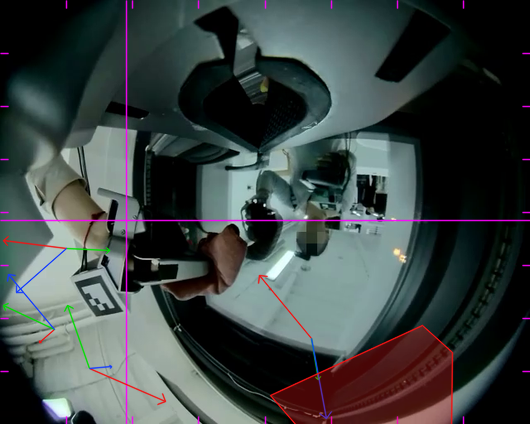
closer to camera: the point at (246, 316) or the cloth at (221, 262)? cloth at (221, 262)
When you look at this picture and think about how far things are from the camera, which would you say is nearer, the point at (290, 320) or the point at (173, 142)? point at (173, 142)
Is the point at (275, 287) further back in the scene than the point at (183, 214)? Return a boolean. true
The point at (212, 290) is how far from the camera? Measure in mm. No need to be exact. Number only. 169
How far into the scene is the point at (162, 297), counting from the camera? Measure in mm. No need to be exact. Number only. 371
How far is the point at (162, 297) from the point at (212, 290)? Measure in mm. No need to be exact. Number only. 448
